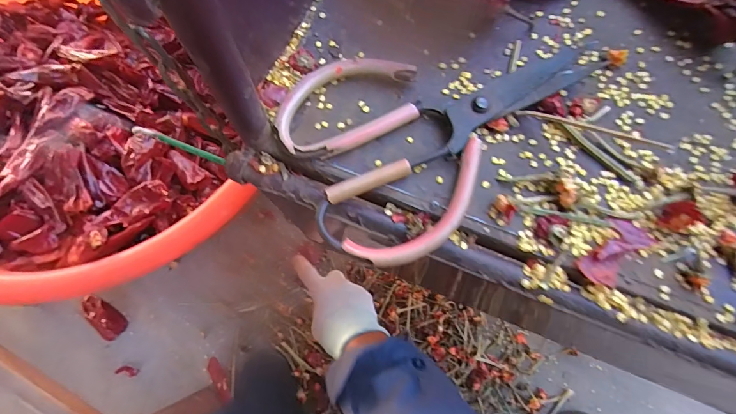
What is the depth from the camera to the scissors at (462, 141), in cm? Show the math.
Opposite edges: (302, 78), (583, 78)
Physical span across the line of sight: about 16.6 cm
Apparent span = 583 - 302 = 281 px
Focal length: about 380 px
Depth = focal length * physical span / apparent span = 380 * 16.6 / 281 = 22.4 cm
